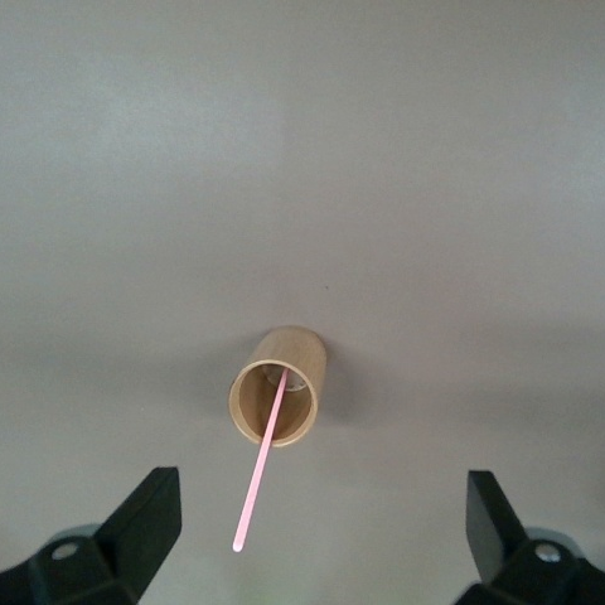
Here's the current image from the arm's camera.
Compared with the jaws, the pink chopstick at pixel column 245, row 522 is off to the left.
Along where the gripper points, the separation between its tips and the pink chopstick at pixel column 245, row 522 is 7.8 in.
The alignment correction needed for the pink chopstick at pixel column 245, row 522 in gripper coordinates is 3.0 in left and 5.2 in down.
